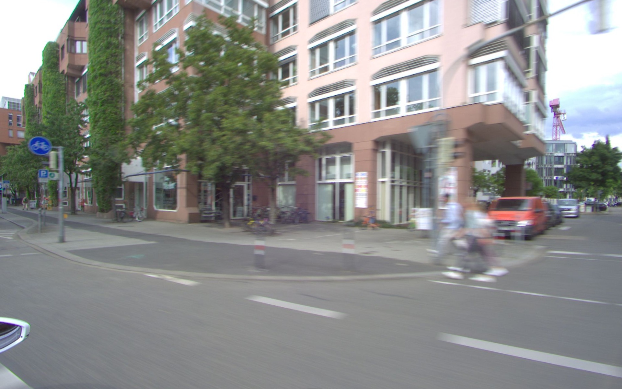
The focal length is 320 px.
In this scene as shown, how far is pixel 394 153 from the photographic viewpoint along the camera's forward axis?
21832 mm

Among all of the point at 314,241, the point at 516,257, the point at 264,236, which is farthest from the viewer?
the point at 264,236

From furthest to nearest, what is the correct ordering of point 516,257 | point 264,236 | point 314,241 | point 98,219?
point 98,219 > point 264,236 > point 314,241 > point 516,257

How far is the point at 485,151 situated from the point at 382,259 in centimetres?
1717

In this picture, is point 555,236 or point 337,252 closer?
point 337,252

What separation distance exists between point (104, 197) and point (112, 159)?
6.70 meters

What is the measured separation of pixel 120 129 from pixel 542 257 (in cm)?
2673

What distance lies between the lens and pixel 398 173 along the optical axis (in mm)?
19276

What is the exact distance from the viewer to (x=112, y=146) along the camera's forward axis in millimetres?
19674

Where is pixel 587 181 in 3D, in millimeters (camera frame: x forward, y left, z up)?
(43457, -37702, 2542)

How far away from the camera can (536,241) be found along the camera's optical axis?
13437 mm

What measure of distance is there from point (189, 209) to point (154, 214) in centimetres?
522

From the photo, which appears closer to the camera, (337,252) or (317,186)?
(337,252)

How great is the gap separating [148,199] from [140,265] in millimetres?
17900

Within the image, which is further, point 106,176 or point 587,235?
point 106,176

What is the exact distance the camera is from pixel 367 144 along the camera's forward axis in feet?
60.8

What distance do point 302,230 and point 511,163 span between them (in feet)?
63.1

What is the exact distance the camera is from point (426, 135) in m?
8.37

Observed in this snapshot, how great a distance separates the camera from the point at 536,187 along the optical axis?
32240 millimetres

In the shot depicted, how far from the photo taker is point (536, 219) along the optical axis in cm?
1398

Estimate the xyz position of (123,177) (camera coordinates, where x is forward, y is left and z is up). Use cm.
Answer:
(2079, 1229, 141)

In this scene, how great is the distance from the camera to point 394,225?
61.8ft

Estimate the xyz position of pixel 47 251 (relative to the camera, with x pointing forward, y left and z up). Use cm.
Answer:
(954, 791, -148)
